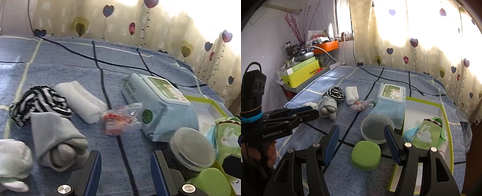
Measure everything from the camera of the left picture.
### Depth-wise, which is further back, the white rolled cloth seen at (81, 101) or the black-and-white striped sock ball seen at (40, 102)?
white rolled cloth

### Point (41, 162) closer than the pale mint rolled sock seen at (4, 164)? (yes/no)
no

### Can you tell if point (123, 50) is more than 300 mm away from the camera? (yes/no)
yes

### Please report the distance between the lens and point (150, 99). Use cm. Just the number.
28.4

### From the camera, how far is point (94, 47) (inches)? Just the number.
20.9

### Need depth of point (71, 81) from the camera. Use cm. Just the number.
35.3

